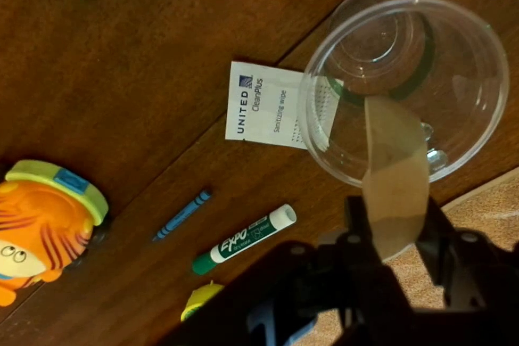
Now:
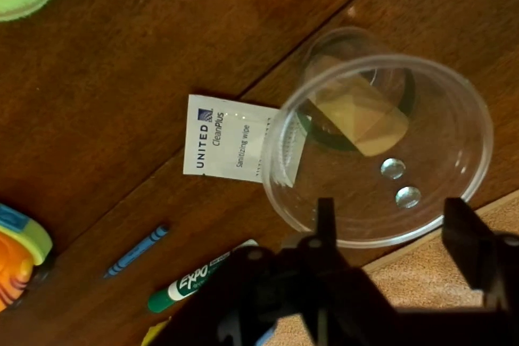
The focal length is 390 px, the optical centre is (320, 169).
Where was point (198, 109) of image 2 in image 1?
[240, 76]
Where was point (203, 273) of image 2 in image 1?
[243, 236]
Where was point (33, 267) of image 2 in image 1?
[93, 227]
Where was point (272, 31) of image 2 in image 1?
out of view
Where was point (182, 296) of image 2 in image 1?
[223, 258]
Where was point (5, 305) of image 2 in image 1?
[71, 260]
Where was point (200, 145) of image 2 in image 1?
[241, 110]
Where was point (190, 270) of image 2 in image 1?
[230, 233]
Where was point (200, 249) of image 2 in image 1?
[240, 213]
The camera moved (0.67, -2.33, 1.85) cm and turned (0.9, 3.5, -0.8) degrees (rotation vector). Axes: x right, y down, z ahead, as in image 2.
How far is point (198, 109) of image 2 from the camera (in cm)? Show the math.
Same point in image 1: (240, 76)
Lens distortion: small
Without the rotation = (240, 76) rotated by (-0.9, -3.5, 0.8) degrees = (216, 80)
Parallax in y = 80 - 109 = -29 px
Pixels from centre = 80 - 169 = -89 px
Depth = (focal length * move down - pixels from centre * move ahead) / parallax = (390 * (-2.33) - (-89) * 1.85) / (-29) = (-908.7 - (-164.65)) / (-29) = -744.05 / (-29) = 25.7 cm
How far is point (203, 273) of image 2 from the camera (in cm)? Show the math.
Same point in image 1: (243, 236)
Lens distortion: small
Without the rotation = (243, 236) rotated by (-0.9, -3.5, 0.8) degrees = (217, 242)
Parallax in y = 242 - 273 = -31 px
Pixels from centre = 242 - 169 = 73 px
Depth = (focal length * move down - pixels from centre * move ahead) / parallax = (390 * (-2.33) - 73 * 1.85) / (-31) = (-908.7 - 135.05) / (-31) = -1043.75 / (-31) = 33.7 cm
